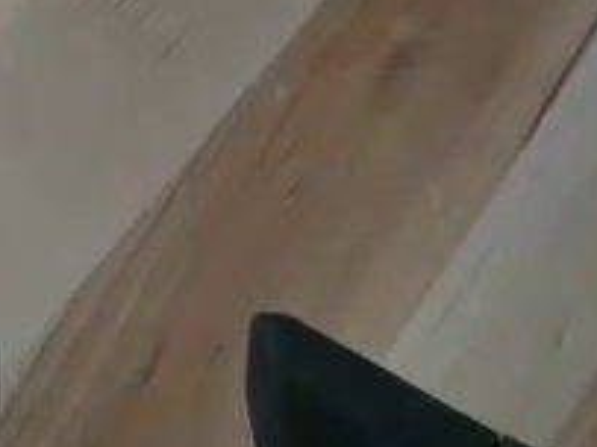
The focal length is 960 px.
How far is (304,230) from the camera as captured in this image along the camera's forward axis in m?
0.163

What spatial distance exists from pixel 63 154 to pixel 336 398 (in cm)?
8.9

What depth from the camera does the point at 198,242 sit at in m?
0.158

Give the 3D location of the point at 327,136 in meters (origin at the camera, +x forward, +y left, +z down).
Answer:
(0.172, -0.004, -0.015)

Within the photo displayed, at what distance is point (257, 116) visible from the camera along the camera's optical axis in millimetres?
171

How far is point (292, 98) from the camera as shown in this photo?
17.4 cm

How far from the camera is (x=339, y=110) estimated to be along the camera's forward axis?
0.573ft

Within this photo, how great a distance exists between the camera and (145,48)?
0.173 m

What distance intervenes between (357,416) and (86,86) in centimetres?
10.1

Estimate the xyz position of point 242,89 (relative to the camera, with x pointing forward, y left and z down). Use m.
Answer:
(0.173, 0.010, -0.024)

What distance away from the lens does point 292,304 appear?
15.6 cm

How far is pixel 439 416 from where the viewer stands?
86 millimetres

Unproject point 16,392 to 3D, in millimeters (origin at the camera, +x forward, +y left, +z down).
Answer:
(140, 43, 26)

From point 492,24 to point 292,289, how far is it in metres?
0.067

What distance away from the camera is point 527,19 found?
0.629 feet

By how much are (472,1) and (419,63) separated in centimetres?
1.9
